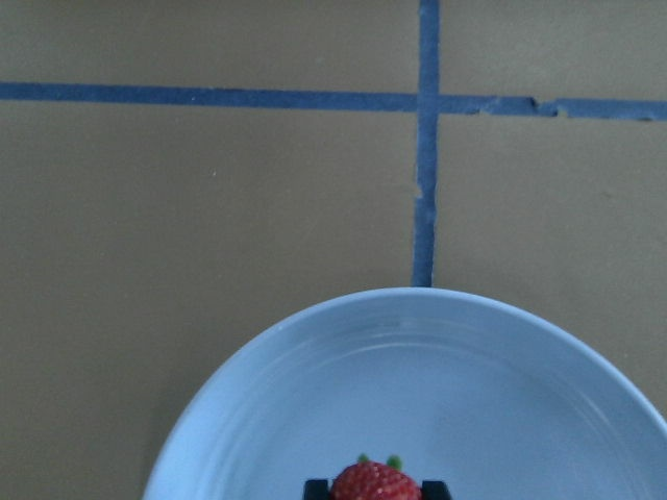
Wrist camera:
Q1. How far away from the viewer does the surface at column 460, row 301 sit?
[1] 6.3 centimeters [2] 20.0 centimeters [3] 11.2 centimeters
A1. [2]

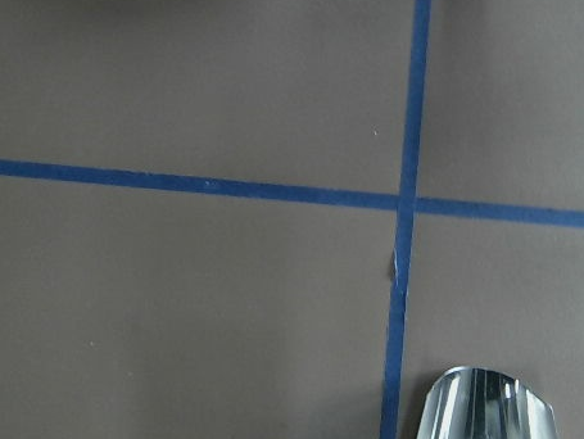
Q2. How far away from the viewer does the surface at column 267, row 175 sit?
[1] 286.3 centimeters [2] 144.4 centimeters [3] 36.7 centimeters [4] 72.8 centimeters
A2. [3]

